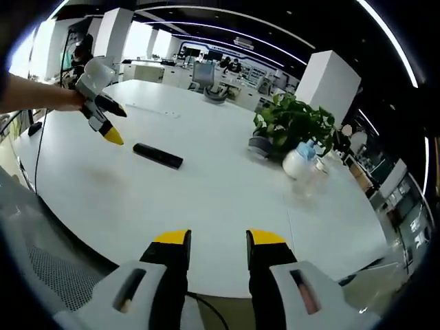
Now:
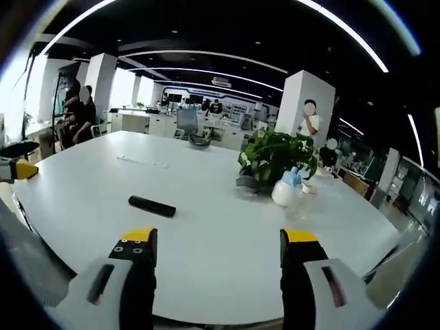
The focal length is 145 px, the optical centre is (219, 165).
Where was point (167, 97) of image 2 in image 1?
[185, 51]
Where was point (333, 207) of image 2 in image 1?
[336, 193]
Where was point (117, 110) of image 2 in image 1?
[130, 61]
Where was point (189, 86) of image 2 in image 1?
[209, 43]
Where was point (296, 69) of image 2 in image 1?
[325, 47]
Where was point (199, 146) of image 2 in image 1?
[213, 100]
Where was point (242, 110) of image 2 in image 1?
[261, 74]
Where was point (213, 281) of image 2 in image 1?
[213, 245]
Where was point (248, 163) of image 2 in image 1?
[264, 125]
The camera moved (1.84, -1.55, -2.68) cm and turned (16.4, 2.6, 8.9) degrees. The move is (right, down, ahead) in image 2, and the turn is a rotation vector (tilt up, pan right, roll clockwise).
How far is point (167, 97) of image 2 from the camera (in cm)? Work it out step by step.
In image 1: (185, 51)
Lens distortion: too large to triangulate
Depth by eye ≈ 527.3 cm
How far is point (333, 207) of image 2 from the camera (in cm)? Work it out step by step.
In image 1: (336, 193)
Lens distortion: too large to triangulate
Depth by eye ≈ 56.6 cm
